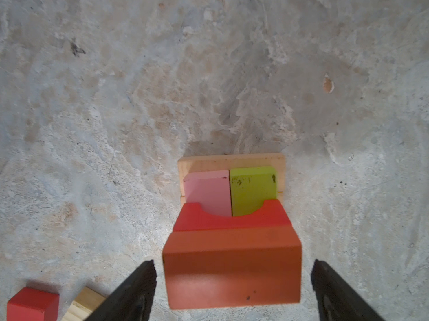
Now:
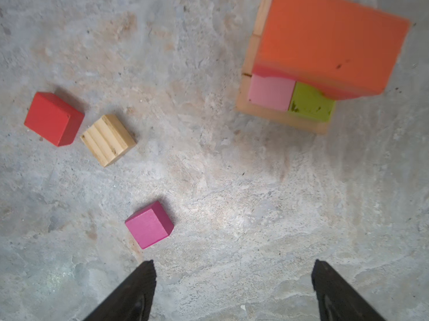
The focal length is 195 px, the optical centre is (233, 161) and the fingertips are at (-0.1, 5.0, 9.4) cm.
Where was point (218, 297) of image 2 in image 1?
out of view
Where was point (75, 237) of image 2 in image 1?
out of view
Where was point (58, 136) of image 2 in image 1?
out of view
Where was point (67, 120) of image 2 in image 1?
[42, 315]
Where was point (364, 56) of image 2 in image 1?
[269, 287]
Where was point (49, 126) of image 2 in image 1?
out of view
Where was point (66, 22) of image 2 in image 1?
[14, 227]
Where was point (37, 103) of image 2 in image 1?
[10, 310]
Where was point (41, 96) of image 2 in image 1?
[12, 303]
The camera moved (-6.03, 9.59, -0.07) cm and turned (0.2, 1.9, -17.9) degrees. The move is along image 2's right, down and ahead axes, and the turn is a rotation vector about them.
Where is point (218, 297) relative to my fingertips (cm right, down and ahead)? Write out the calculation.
Match in image 1: out of view, so can't triangulate
Depth ~ 20.5 cm
Right of the camera ~ -1.6 cm
Down from the camera ~ 13.3 cm
From the fingertips = (right, down, depth) - fingertips = (-1.6, 13.3, 20.5) - (-0.1, 5.0, 9.4) = (-1.5, 8.3, 11.1) cm
If I closed now, would that point be between the fingertips? no
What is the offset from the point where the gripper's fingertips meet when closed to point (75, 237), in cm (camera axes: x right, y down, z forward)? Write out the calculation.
Match in image 1: out of view, so can't triangulate
Depth ~ 19.6 cm
Right of the camera ~ -15.9 cm
Down from the camera ~ 7.1 cm
From the fingertips = (right, down, depth) - fingertips = (-15.9, 7.1, 19.6) - (-0.1, 5.0, 9.4) = (-15.8, 2.1, 10.2) cm
If I closed now, would that point be between the fingertips? no
